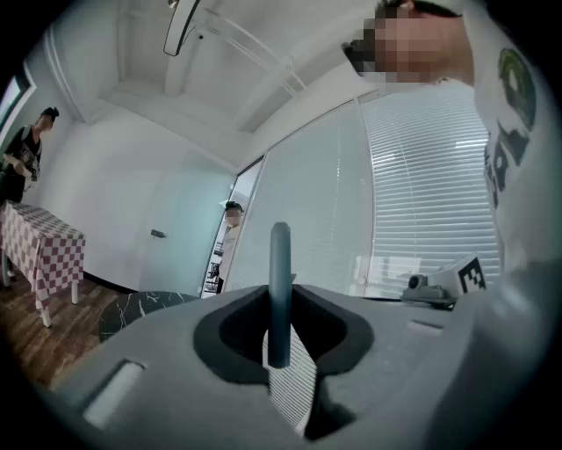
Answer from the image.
Let me know the depth of the spot at pixel <177, 206>.
=> Measured from the camera, the spot at pixel <177, 206> is 1.66 m away.
the spot at pixel <293, 257> vs the spot at pixel <187, 264>, which is further away
=> Between the spot at pixel <293, 257> and the spot at pixel <187, 264>, the one lying at greater depth is the spot at pixel <187, 264>.
So how far is the spot at pixel <184, 299> from the spot at pixel <200, 243>?
=> The direct distance between the spot at pixel <184, 299> and the spot at pixel <200, 243> works out to 1.26 m.
What distance separates the spot at pixel <293, 257> from the spot at pixel <317, 100>?
=> The spot at pixel <317, 100> lies at a distance from the spot at pixel <293, 257> of about 1.69 m.
Is the spot at pixel <251, 125> nearer to the camera than the spot at pixel <184, 299>, or the other way round?
=> Of the spot at pixel <184, 299> and the spot at pixel <251, 125>, the one in front from the camera's view is the spot at pixel <184, 299>.
How far is the spot at pixel <317, 100> from me, looking through this camera?
=> The range from the camera to the spot at pixel <317, 100> is 1.17 m.
In the actual world, the spot at pixel <187, 264> is how far from the spot at pixel <251, 125>?
=> The spot at pixel <251, 125> lies at a distance from the spot at pixel <187, 264> of about 3.01 m.
I'd like the distance from the camera to the spot at pixel <200, 243>.
=> Measured from the camera, the spot at pixel <200, 243> is 1.87 m away.
